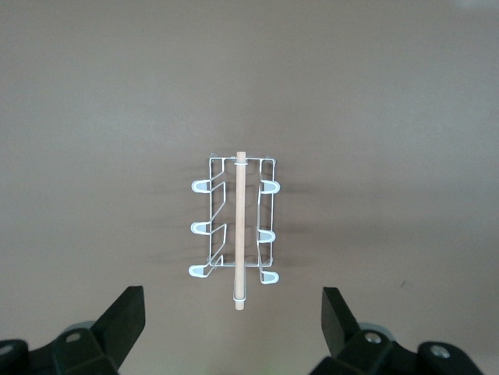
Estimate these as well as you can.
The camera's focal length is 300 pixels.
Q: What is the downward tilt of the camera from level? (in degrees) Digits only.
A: 83
